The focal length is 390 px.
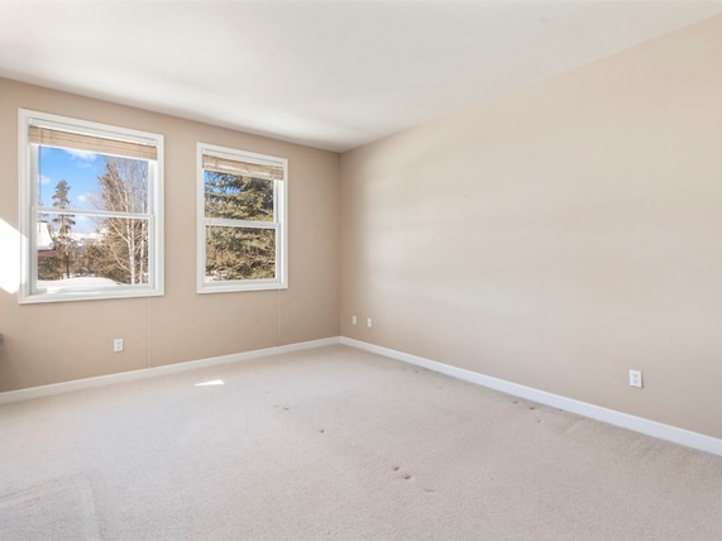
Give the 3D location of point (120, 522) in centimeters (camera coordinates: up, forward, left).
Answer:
(-111, 168, 106)

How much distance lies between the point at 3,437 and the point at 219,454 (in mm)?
1467

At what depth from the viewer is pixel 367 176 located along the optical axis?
4868 mm

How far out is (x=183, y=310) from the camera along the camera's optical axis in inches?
157

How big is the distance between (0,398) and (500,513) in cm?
372

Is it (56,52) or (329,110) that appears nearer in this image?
(56,52)

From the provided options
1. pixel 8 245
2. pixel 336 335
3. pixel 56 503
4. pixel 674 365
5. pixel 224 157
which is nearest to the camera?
pixel 56 503

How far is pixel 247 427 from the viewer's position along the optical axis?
2.65 meters

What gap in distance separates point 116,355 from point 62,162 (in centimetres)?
181

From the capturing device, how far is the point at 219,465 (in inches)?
85.0

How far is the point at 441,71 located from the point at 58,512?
353cm

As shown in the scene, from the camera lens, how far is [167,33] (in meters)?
2.43

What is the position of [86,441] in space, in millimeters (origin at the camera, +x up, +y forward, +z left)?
(-1092, 2421, 1753)

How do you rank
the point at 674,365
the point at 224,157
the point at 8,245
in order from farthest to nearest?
the point at 224,157
the point at 8,245
the point at 674,365

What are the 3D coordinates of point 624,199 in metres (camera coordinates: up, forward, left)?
(0.49, 2.75, -1.81)

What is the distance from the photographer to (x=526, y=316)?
3.33 metres

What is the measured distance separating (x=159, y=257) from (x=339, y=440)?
2596mm

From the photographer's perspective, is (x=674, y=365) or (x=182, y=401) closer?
(x=674, y=365)

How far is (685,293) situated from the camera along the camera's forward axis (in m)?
2.51

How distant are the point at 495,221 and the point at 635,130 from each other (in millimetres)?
1188

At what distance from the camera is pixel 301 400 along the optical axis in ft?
10.5

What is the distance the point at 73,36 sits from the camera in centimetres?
245

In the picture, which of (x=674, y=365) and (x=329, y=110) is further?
(x=329, y=110)
